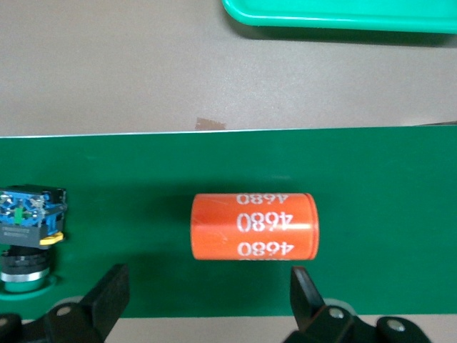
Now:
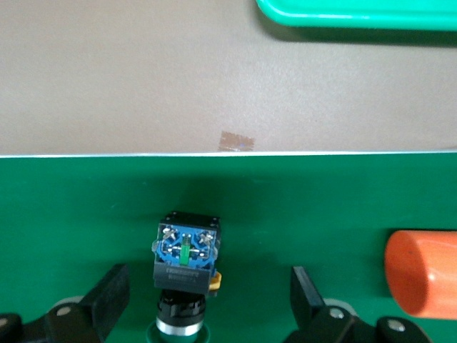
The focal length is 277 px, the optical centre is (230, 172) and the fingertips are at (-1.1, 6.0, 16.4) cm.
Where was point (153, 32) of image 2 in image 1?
[134, 30]
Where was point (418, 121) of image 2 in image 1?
[364, 107]
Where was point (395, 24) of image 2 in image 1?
[338, 25]
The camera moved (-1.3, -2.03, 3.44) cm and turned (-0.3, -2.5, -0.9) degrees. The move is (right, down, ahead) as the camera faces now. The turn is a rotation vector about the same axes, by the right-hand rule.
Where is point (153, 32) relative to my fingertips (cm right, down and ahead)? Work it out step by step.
In image 1: (134, 30)
Lens distortion: small
With the camera's turn undone = (134, 30) rotated by (0.3, 2.5, 0.9) degrees = (149, 29)
Disparity in x = 149 - 153 = -4 px, too small to triangulate
Depth ~ 23.3 cm
Right of the camera ~ -6.6 cm
Down from the camera ~ -11.9 cm
Offset = (right, down, depth) - fingertips = (-6.6, -11.9, 23.3) - (-1.1, 6.0, 16.4) = (-5.5, -17.9, 6.9) cm
If I closed now, would that point be between the fingertips? no
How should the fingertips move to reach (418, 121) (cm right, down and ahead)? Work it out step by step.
In image 1: (364, 107)
Lens distortion: small
With the camera's turn undone = (364, 107) rotated by (0.3, 2.5, 0.9) degrees = (380, 106)
Disparity in x = 380 - 418 = -38 px
Pixels from centre = 380 - 230 = 150 px
Depth = (focal length * move right - pixels from centre * move ahead) / disparity = (277 * (-1.3) - 150 * 3.44) / (-38) = (-360.1 - 516) / (-38) = -876.1 / (-38) = 23.1 cm
Right of the camera = (x - centre x) * depth / focal length = (418 - 230) * 23.1 / 277 = 15.7 cm
Down from the camera = (y - centre y) * depth / focal length = (121 - 172) * 23.1 / 277 = -4.3 cm
Offset = (right, down, depth) - fingertips = (15.7, -4.3, 23.1) - (-1.1, 6.0, 16.4) = (16.8, -10.3, 6.7) cm
If I closed now, would that point be between the fingertips? no
